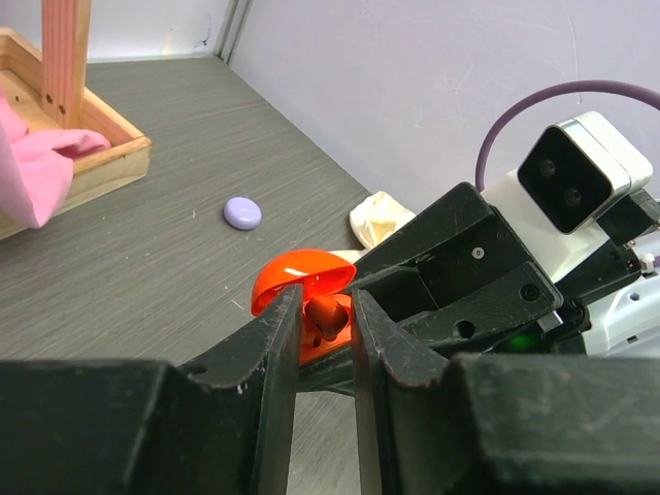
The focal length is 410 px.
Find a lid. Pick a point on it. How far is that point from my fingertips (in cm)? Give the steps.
Where the fingertips would meet: pixel (324, 295), depth ≈ 14.9 cm
Lid: pixel (324, 273), depth ≈ 15.8 cm
Forward = object depth − fingertip depth = 15.8 − 14.9 = 0.9 cm
Right of the fingertips ≈ 0.0 cm
Down from the fingertips ≈ -0.7 cm
Total distance = √(forward² + right² + down²) = √(0.9² + 0.0² + (-0.7)²) = 1.1 cm
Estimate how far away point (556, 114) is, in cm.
59.3
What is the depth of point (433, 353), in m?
0.087
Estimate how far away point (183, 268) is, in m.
0.447
